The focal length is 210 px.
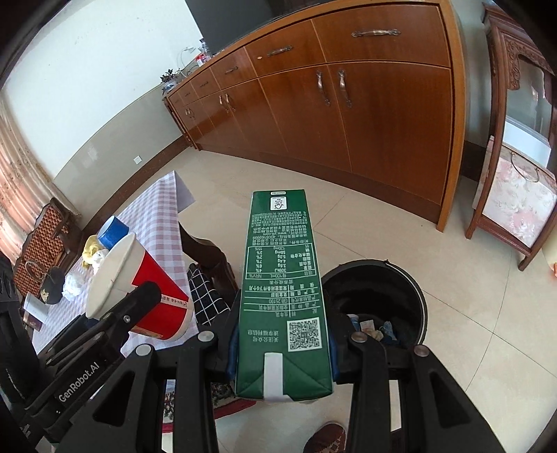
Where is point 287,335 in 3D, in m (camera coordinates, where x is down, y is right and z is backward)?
(0.040, 0.003, -0.083)

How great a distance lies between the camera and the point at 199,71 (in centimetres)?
93.1

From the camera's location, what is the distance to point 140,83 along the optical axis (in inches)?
63.74

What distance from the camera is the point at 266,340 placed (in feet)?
0.268

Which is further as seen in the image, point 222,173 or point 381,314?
point 222,173

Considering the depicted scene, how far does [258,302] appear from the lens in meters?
0.094

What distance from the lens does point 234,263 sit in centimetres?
87.2

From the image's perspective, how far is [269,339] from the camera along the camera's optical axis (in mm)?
82

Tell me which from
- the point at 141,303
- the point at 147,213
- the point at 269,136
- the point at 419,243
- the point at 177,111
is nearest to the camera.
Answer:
the point at 141,303

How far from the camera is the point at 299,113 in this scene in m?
0.756

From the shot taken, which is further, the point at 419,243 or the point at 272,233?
the point at 419,243

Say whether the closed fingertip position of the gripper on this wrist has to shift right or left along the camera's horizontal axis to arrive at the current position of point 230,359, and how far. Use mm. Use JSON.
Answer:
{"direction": "left", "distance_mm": 20}

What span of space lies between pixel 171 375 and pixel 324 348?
6.2cm

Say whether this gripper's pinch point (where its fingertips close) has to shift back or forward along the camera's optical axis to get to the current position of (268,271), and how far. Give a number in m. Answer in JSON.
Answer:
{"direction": "back", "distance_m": 0.024}

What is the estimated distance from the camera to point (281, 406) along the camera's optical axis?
0.468 m

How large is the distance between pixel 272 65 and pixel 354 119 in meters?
0.391

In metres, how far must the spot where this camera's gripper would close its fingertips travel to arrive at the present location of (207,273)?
0.677

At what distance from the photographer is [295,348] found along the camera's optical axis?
79 mm

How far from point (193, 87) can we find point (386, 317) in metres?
1.707

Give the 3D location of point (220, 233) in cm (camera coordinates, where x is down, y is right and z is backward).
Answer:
(-2.9, -29.4, -102.6)

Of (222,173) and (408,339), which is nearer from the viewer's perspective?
(408,339)

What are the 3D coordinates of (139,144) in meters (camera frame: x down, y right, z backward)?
(-1.176, -1.736, -2.022)

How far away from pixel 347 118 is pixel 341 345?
73.4cm

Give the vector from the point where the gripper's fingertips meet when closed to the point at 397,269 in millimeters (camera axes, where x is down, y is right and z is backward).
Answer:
(21, 224, -239)

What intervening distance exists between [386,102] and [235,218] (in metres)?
0.854

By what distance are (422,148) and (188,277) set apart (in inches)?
34.77

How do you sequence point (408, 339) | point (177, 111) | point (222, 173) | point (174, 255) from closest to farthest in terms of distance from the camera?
point (174, 255) → point (408, 339) → point (222, 173) → point (177, 111)
